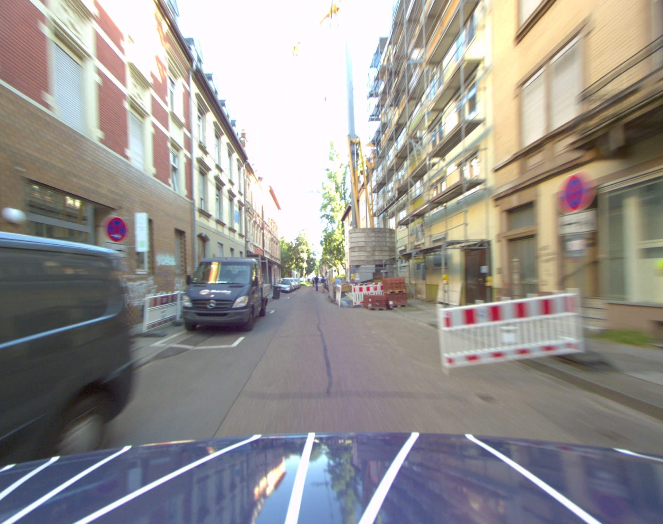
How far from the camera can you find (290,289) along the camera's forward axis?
108ft

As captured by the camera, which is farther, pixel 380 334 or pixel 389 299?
pixel 389 299

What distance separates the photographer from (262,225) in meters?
36.2

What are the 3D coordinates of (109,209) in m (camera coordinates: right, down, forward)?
(-6.47, -1.52, 8.58)

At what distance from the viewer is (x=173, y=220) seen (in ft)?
41.6

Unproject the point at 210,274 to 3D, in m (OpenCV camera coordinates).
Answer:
(-4.50, 0.49, 11.01)

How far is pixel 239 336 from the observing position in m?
8.78

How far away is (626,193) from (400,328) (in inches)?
235

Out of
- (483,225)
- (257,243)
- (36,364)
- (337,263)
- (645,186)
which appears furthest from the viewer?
(337,263)

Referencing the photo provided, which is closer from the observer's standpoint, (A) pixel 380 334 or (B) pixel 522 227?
(A) pixel 380 334

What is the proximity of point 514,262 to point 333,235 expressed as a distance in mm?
53362

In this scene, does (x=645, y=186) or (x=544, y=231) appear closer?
(x=645, y=186)

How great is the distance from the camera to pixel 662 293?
20.9 feet

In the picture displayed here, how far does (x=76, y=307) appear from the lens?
2.37m

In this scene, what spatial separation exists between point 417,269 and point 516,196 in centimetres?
966

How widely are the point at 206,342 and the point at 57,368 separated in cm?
628

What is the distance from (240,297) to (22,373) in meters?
6.71

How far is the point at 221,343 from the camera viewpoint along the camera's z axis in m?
7.92

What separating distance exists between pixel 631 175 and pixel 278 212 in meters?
51.5

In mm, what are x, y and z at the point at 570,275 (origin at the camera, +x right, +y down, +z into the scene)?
(5808, 367, 7904)

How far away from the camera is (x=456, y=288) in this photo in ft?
43.6

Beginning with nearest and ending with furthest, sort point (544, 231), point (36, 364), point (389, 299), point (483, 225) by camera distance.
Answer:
point (36, 364), point (544, 231), point (483, 225), point (389, 299)

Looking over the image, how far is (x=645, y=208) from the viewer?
6760mm
